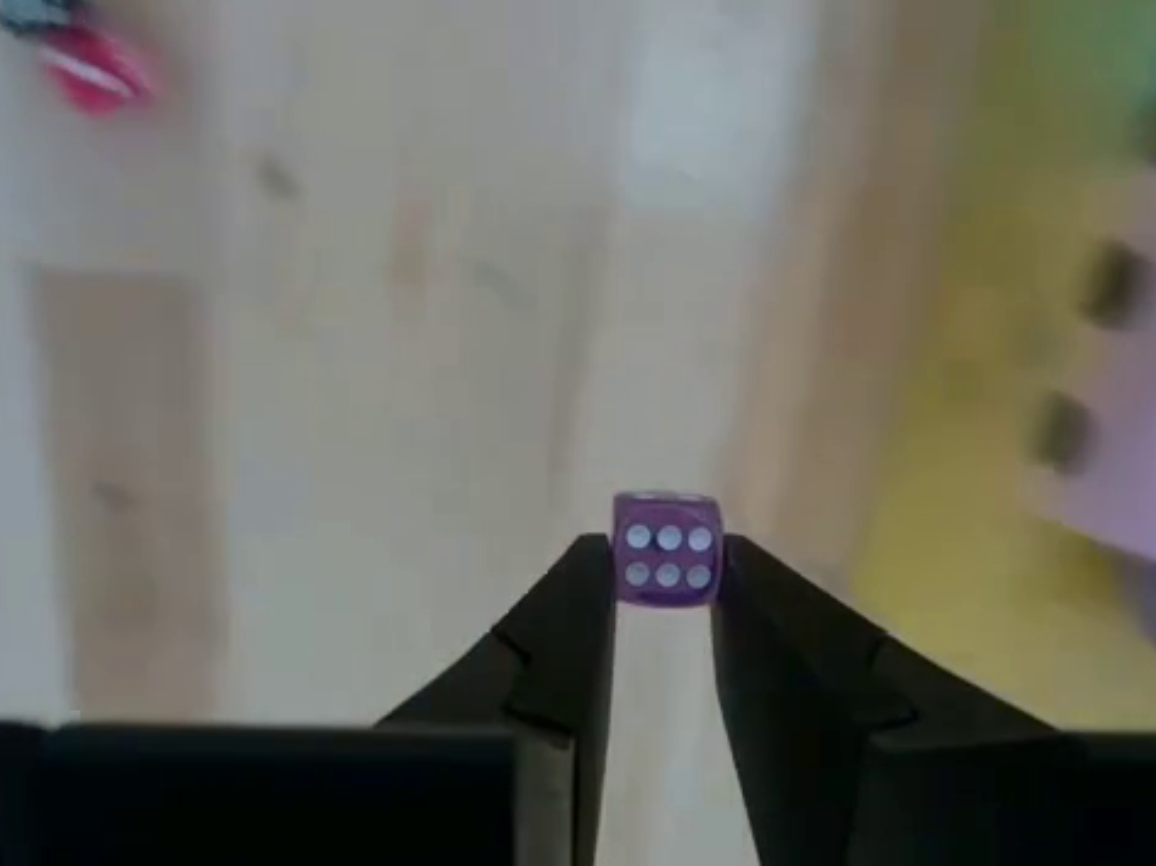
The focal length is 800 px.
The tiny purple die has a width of 1.3 centimeters.
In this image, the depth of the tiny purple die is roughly 10.0 centimeters.
